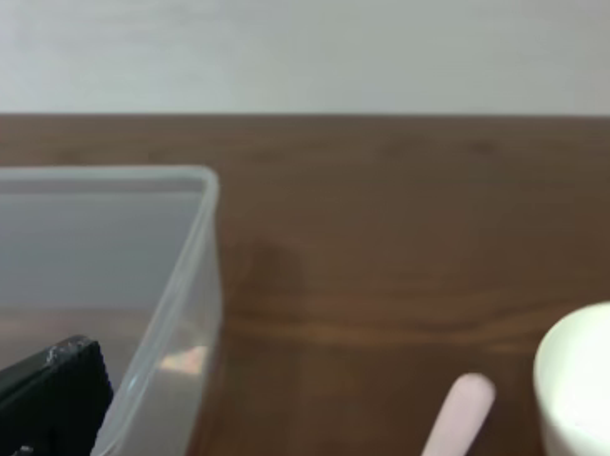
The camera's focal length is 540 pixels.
**Question:** Measure the sideways offset of the white utensil handle from the jaws. No need to be exact.
**Answer:** Right 50 millimeters

**Question:** How far in the gripper's pointing direction does the white utensil handle lie beyond the fingertips? No need to be exact.
**Answer:** 126 millimeters

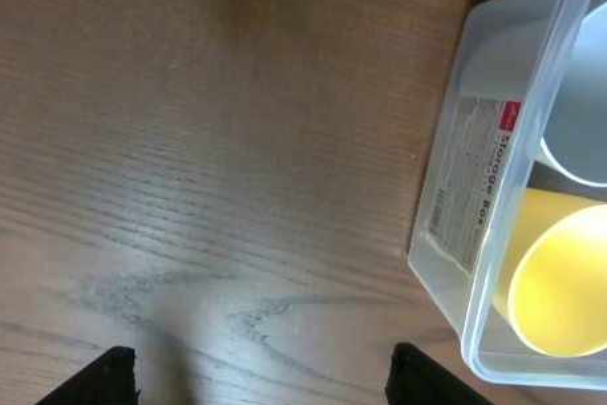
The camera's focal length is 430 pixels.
**Question:** Measure the sideways offset of the yellow bowl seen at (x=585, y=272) from the jaws. No need to be exact.
**Answer:** Right 174 millimeters

**Question:** How far in the gripper's pointing direction does the yellow bowl lie beyond the fingertips? No need to be exact.
**Answer:** 116 millimeters

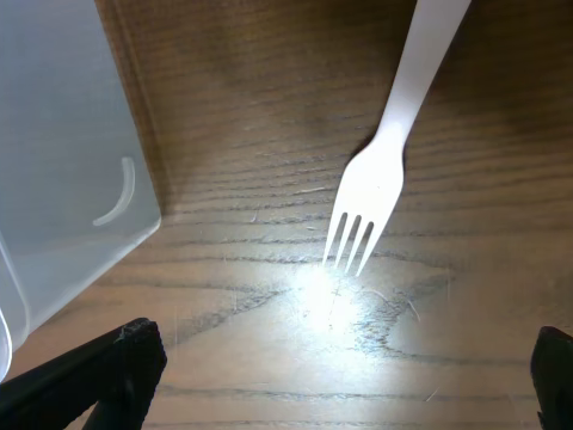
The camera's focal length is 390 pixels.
**Question:** Measure the sideways offset of the white plastic fork from the jaws. No need to be exact.
**Answer:** Right 13 millimeters

**Question:** How far in the gripper's pointing direction does the white plastic fork lie beyond the fingertips? No need to be exact.
**Answer:** 84 millimeters

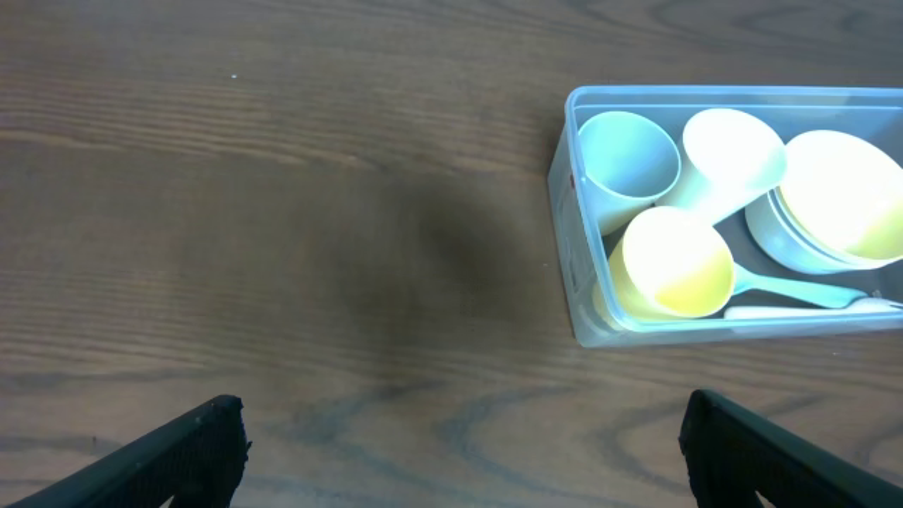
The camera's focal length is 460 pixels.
**Question:** Measure the sideways offset of the white cup seen at (x=731, y=147) from the jaws. No need to be exact.
**Answer:** Right 206 millimeters

**Question:** How far in the gripper's pointing direction does the white cup seen at (x=731, y=147) lie beyond the fingertips? No need to be exact.
**Answer:** 269 millimeters

